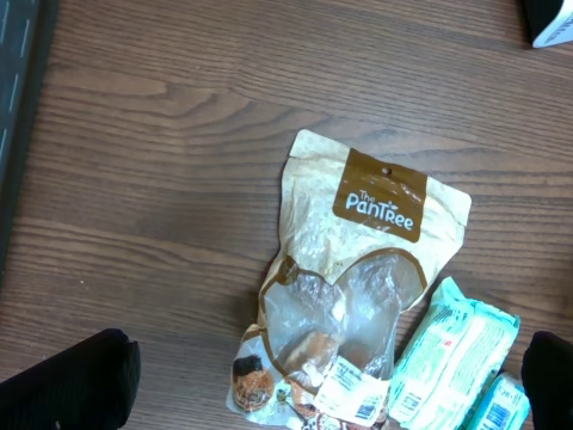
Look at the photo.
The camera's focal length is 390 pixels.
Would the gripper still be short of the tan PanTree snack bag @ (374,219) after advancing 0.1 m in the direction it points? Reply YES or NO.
YES
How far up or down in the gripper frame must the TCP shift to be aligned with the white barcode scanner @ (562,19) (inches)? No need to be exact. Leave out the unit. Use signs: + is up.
3
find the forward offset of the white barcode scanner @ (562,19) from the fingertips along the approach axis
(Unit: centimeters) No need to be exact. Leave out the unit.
25
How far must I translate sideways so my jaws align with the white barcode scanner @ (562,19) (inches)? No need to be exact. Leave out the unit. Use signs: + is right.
7
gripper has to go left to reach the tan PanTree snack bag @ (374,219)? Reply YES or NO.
NO
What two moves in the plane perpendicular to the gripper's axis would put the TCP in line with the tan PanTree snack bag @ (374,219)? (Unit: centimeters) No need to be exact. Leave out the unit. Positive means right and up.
4, -6
